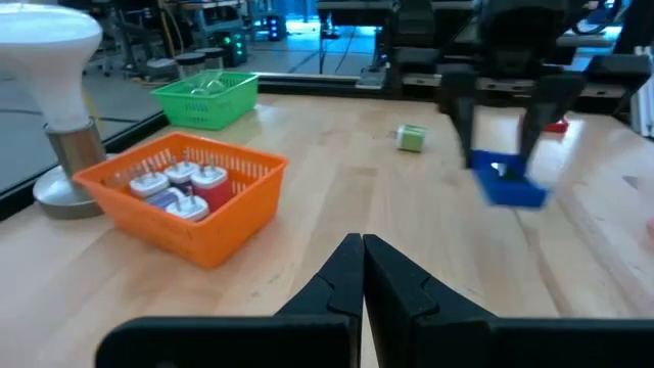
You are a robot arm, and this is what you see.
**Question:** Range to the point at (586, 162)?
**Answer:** The point at (586, 162) sits about 41.1 cm away.

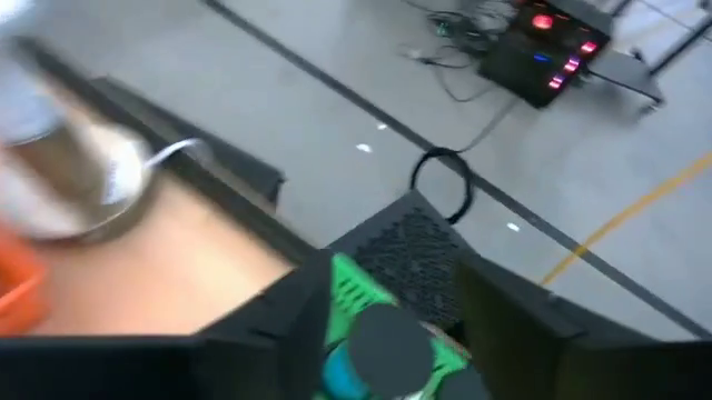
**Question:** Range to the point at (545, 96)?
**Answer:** The point at (545, 96) sits about 201.7 cm away.

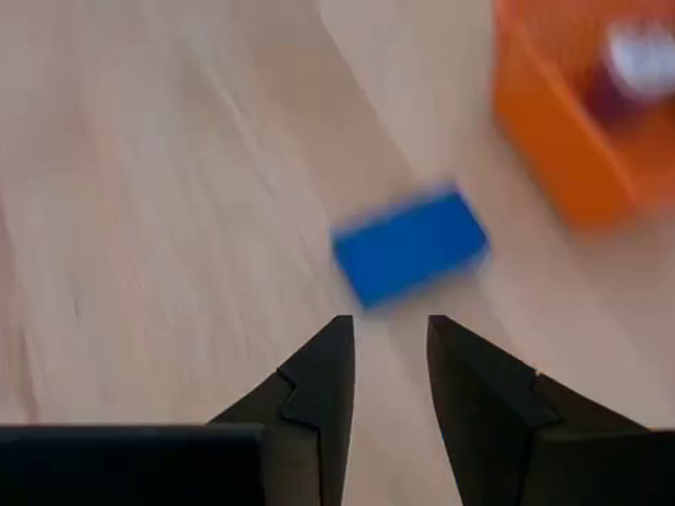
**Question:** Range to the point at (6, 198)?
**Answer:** The point at (6, 198) sits about 22.0 cm away.

